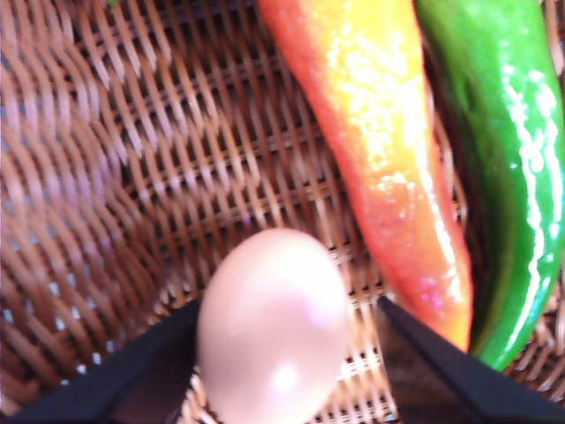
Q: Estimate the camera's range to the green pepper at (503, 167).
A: 11.7 centimeters.
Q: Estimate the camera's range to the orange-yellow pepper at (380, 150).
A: 10.8 centimeters.
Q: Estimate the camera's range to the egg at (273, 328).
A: 9.6 centimeters.
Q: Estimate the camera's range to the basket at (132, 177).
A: 12.9 centimeters.
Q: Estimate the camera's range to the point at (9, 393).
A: 8.2 centimeters.
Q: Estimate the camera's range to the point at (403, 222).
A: 11.5 centimeters.
